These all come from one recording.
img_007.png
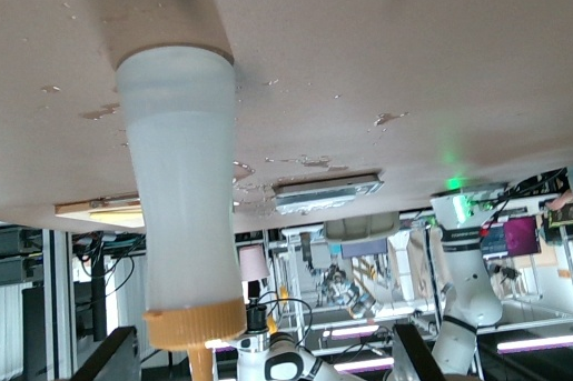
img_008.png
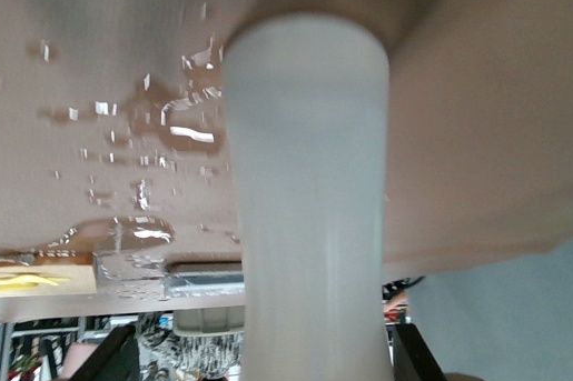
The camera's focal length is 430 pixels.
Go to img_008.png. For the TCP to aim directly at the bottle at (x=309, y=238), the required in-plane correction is 0.016 meters to the right and 0.038 meters up.
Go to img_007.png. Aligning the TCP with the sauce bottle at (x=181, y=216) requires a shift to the left.
